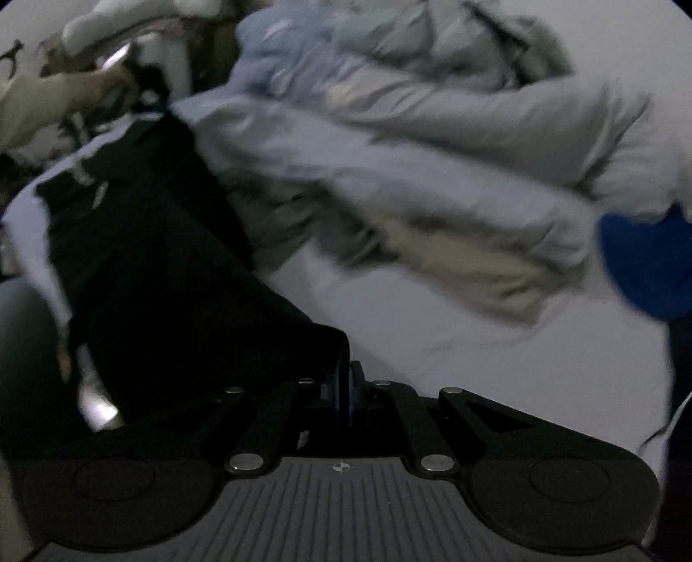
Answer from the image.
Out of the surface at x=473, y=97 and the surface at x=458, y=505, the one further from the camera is the surface at x=473, y=97.
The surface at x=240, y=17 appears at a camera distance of 109.3 centimetres.
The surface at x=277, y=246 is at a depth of 44.8 centimetres.
